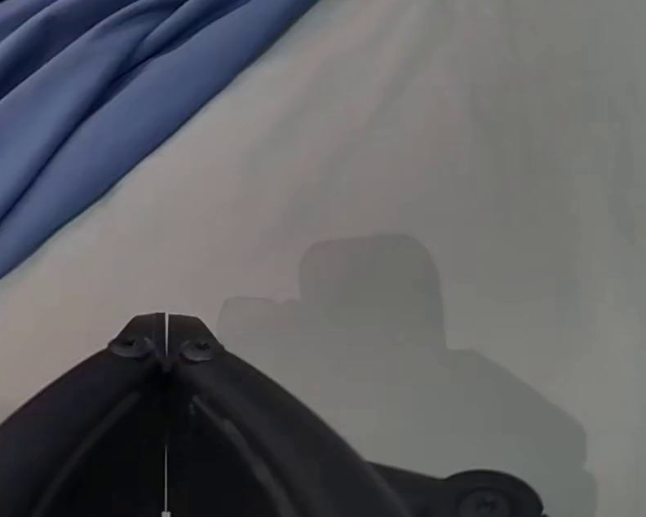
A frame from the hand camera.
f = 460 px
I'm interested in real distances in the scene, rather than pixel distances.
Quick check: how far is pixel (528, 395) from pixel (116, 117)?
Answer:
0.216 m
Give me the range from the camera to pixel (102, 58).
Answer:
0.195 m
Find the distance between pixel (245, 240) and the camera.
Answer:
0.188 m
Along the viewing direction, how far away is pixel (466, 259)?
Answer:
0.182 m
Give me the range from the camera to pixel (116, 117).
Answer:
0.198 m
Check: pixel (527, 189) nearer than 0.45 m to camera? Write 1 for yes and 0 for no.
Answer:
1
